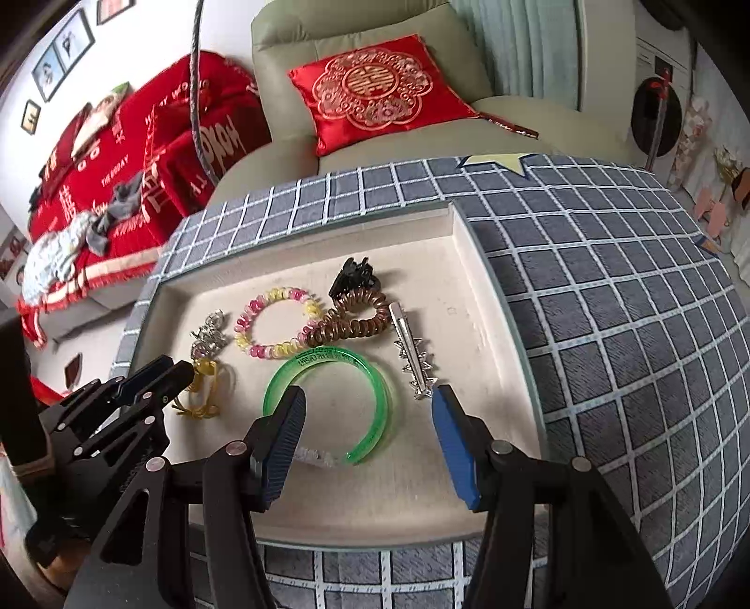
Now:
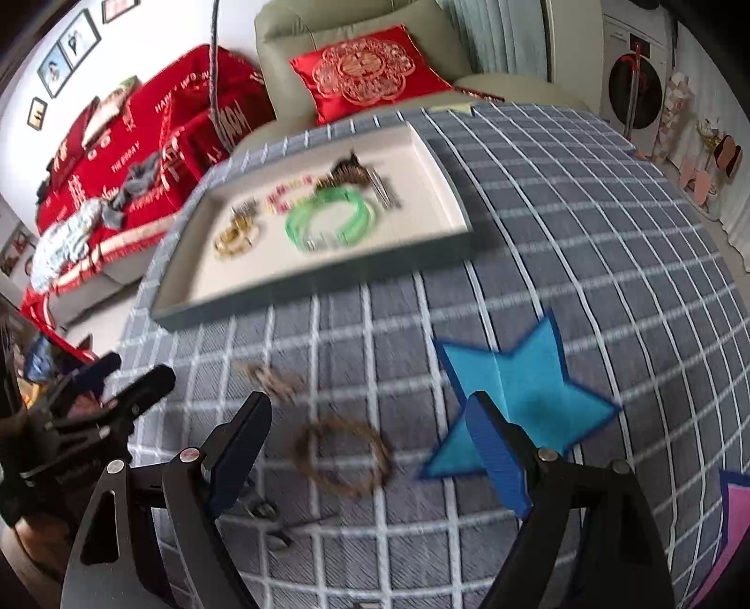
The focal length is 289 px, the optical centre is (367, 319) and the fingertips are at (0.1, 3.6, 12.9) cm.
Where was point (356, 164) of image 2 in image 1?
[369, 284]
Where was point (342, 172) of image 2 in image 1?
[347, 299]
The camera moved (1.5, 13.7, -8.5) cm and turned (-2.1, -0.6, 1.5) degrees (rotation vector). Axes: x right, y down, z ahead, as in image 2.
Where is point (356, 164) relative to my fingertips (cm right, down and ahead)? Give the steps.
Match in image 1: (369, 284)
Lens distortion: too large to triangulate
Estimated depth ≈ 28.6 cm
Right of the camera ≈ -1.2 cm
Down from the camera ≈ -17.2 cm
Offset = (right, down, depth) − fingertips = (-1.2, -17.2, 28.6) − (0.1, 3.6, 12.9) = (-1.3, -20.8, 15.7) cm
Between the fingers? no
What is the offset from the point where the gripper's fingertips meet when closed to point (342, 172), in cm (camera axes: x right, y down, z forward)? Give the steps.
Match in image 1: (347, 299)
Lens distortion: too large to triangulate
Estimated depth ≈ 27.5 cm
Right of the camera ≈ -2.6 cm
Down from the camera ≈ -15.5 cm
Offset = (right, down, depth) − fingertips = (-2.6, -15.5, 27.5) − (0.1, 3.6, 12.9) = (-2.7, -19.1, 14.6) cm
Between the fingers? no
